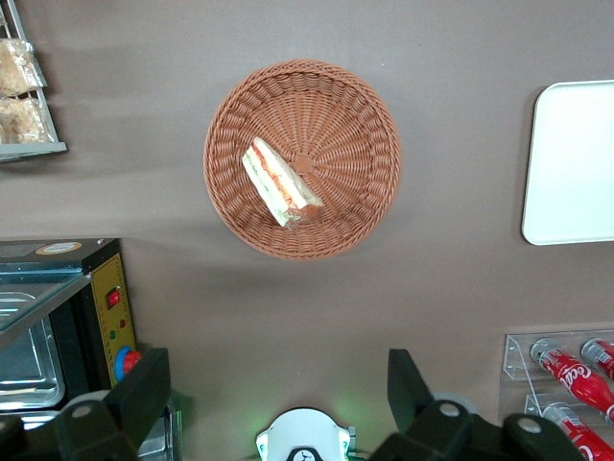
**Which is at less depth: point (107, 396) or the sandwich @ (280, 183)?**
point (107, 396)

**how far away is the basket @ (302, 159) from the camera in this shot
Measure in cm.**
about 58.6 cm

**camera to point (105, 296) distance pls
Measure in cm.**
about 56.9 cm

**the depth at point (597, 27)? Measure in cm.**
about 56.1 cm

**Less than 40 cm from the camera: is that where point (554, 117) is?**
nope

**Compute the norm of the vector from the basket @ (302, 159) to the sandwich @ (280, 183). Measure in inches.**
about 3.6 in

